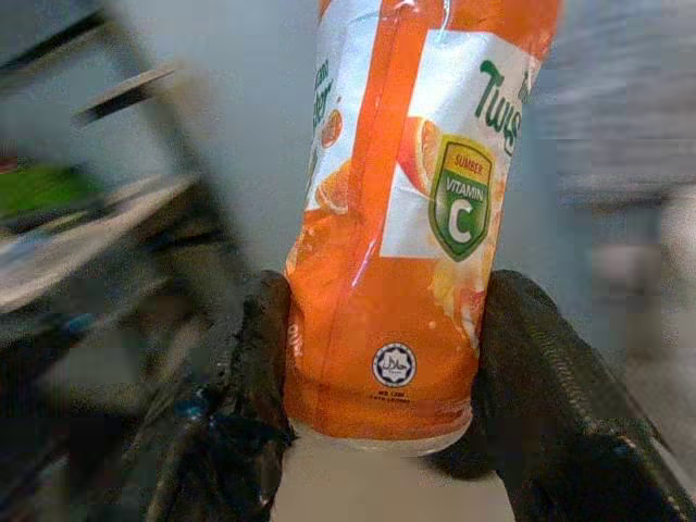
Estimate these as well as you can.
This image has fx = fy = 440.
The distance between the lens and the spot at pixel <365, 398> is 0.082 meters.
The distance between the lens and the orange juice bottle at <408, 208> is 0.077 meters.
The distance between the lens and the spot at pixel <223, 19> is 0.781 meters.
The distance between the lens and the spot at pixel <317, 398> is 0.083 meters.
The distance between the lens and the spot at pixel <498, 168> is 0.082 meters.
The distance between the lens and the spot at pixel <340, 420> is 0.083 meters.
